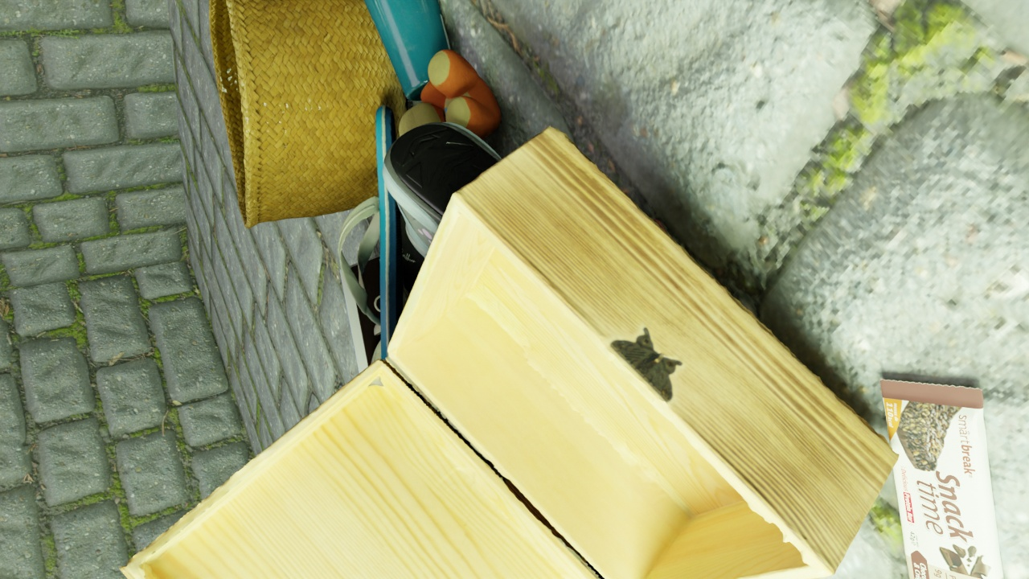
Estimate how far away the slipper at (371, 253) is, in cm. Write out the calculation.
Edge pixels: (376, 112), (376, 360)
Actual span across the line of sight ~ 27.4 cm
Apparent span = 360 - 112 = 248 px
Focal length ~ 740 px
Depth = focal length * actual span / apparent span = 740 * 27.4 / 248 = 81.8 cm
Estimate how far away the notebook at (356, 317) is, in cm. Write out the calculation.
Edge pixels: (356, 265), (357, 370)
Actual span across the line of sight ~ 14.6 cm
Apparent span = sqrt((357 - 356)**2 + (370 - 265)**2) = 105 px
Depth = focal length * actual span / apparent span = 740 * 14.6 / 105 = 102.9 cm
